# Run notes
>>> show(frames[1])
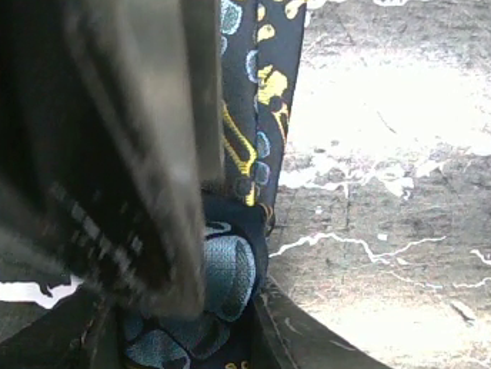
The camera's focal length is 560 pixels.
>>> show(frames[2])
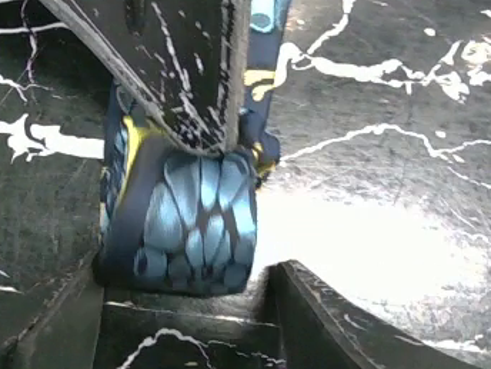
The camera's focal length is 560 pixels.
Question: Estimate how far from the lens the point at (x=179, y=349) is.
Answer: 14.9 centimetres

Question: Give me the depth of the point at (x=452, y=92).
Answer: 17.2 centimetres

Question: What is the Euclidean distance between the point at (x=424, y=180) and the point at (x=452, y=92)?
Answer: 2.9 centimetres

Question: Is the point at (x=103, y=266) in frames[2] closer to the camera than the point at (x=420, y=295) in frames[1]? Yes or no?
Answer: yes

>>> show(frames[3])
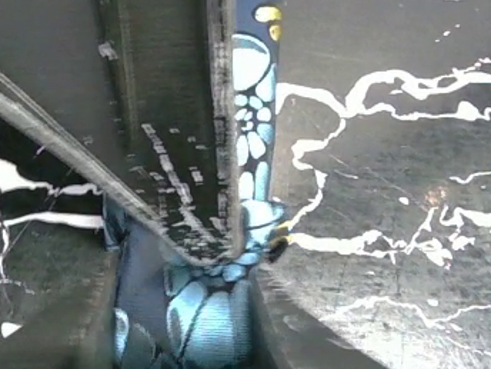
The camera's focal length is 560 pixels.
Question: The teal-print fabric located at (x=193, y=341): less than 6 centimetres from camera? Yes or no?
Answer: no

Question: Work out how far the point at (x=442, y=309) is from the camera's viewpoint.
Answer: 16.2 centimetres

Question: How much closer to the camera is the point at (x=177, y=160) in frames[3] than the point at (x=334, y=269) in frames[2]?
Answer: 4.2 centimetres

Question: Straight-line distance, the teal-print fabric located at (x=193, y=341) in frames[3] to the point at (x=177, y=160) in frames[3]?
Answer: 4.0 centimetres

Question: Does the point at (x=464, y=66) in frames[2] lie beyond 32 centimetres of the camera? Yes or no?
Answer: no

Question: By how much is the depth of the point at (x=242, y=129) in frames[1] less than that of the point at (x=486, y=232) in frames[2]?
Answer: 2.2 centimetres

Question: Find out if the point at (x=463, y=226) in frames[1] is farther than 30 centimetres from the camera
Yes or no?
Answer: no

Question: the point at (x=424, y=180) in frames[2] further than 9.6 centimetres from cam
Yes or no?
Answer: yes

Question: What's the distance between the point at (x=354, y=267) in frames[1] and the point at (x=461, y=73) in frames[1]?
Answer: 5.9 centimetres

